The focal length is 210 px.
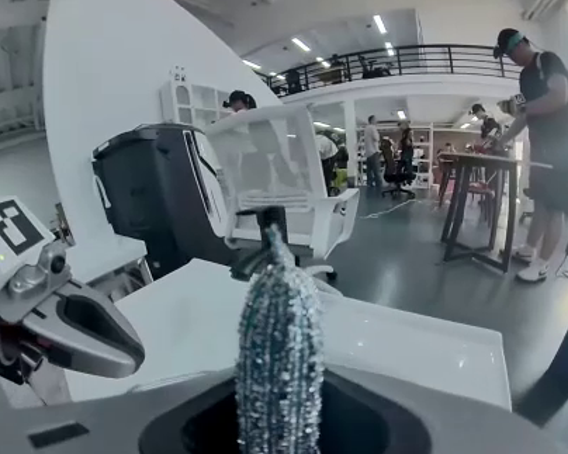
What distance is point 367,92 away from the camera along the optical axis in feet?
14.553

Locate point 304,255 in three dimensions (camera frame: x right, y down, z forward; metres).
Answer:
(0.078, 0.106, 0.788)

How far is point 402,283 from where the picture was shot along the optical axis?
118.8 centimetres

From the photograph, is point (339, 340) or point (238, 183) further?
point (238, 183)

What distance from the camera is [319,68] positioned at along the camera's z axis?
16.268 feet

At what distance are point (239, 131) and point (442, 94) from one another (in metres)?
5.509

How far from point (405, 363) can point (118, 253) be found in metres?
0.961

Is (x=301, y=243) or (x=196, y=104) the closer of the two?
(x=301, y=243)

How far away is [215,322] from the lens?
1.267 feet

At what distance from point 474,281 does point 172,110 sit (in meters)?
3.228

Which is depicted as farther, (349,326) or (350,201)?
(350,201)

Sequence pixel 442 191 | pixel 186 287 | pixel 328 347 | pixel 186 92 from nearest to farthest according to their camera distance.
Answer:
pixel 328 347
pixel 186 287
pixel 186 92
pixel 442 191

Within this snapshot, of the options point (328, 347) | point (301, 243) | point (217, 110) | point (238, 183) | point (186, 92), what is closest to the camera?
point (328, 347)

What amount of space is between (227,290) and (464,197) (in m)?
1.664

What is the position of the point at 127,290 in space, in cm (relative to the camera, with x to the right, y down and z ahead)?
(-67.8, 25.2, 75.6)

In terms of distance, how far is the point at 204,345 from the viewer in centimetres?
38.0

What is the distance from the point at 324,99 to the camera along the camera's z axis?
4982 millimetres

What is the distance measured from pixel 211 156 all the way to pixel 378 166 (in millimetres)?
3766

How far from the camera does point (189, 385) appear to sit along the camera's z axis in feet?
0.215

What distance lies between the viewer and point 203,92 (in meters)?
2.441

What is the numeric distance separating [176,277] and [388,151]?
4601 mm

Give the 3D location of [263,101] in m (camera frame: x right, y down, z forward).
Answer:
(-0.364, -2.234, 3.534)

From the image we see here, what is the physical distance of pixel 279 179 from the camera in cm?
81.1
